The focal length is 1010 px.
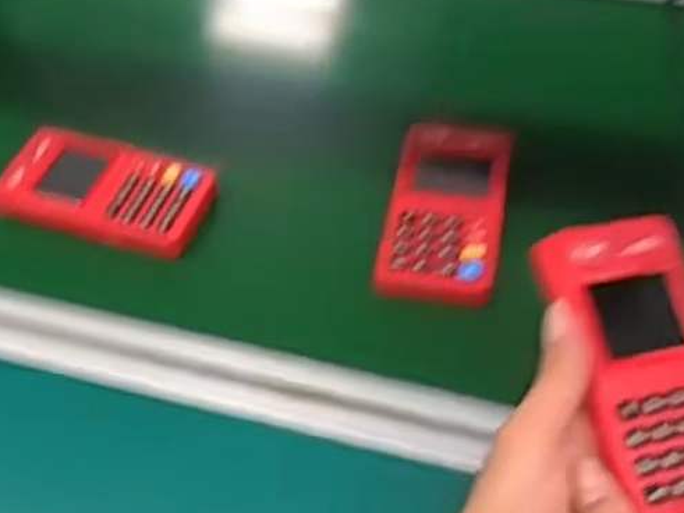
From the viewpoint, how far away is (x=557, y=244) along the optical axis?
476mm

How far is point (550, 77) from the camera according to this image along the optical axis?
3.670 feet

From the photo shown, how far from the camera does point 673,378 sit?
1.550ft

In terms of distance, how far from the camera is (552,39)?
3.622ft

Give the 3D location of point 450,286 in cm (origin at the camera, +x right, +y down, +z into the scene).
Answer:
(6.5, 1.8, 60.6)

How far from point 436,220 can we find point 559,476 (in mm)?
220

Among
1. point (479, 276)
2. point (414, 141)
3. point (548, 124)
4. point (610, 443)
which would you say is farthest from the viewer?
point (548, 124)

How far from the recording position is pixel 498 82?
3.774 ft

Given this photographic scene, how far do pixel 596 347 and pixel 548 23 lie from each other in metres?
0.714

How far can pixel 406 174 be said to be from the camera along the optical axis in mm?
673

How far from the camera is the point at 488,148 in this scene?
66.4 cm

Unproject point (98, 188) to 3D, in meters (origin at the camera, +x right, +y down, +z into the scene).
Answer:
(-0.159, -0.044, 0.654)

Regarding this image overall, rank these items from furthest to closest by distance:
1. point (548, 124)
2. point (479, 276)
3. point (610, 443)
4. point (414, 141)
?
1. point (548, 124)
2. point (414, 141)
3. point (479, 276)
4. point (610, 443)

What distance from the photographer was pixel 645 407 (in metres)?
0.461

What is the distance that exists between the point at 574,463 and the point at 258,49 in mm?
836

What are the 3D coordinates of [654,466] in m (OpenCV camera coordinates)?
(0.139, 0.093, 0.456)

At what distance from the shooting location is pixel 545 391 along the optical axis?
44.7cm

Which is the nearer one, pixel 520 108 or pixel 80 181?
pixel 80 181

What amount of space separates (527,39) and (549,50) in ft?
0.089

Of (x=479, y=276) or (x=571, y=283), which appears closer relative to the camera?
(x=571, y=283)

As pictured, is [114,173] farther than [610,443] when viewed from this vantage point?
Yes

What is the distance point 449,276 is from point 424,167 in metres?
0.097

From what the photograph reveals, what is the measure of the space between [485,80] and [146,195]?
0.601 metres
